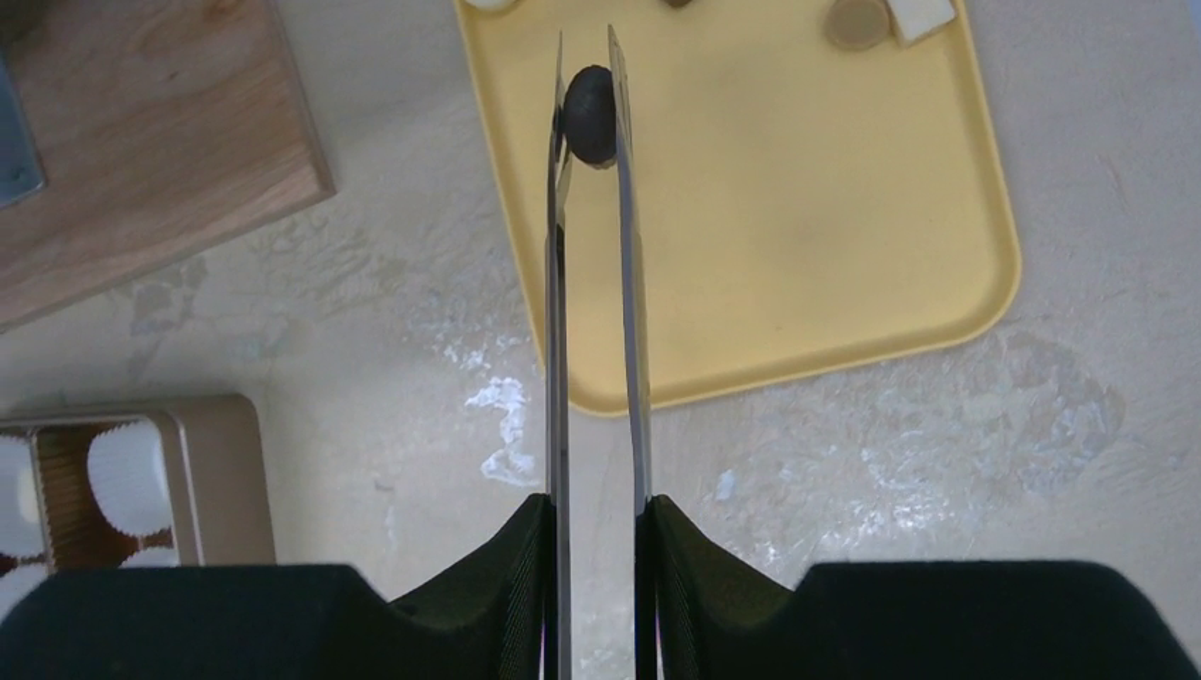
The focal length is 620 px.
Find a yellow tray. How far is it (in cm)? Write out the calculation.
Pixel: (850, 255)
Edge pixels: (504, 216), (987, 112)
Size in the image = √((987 − 504)² + (216 − 112)²) = 494 px
True size ≈ 22.4 cm
Depth = focal length × true size ÷ size in the image = 620 × 22.4 ÷ 494 = 28.1 cm
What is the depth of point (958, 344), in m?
0.280
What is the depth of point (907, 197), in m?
0.278
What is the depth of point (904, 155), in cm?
27.7
